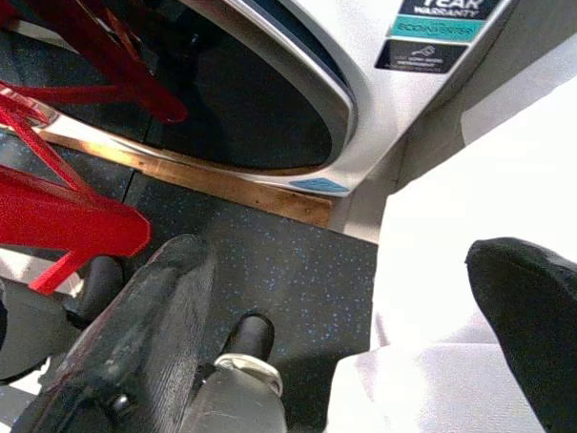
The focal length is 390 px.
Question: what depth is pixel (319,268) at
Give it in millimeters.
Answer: That's 653 mm.

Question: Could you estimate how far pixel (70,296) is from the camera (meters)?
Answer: Roughly 0.672 m.

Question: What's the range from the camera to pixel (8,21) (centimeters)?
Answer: Maybe 55.8 cm.

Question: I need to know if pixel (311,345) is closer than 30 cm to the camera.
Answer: no

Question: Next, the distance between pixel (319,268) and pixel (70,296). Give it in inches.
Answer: Best guess: 17.4 in.

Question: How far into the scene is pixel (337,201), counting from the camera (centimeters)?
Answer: 79.1 cm.

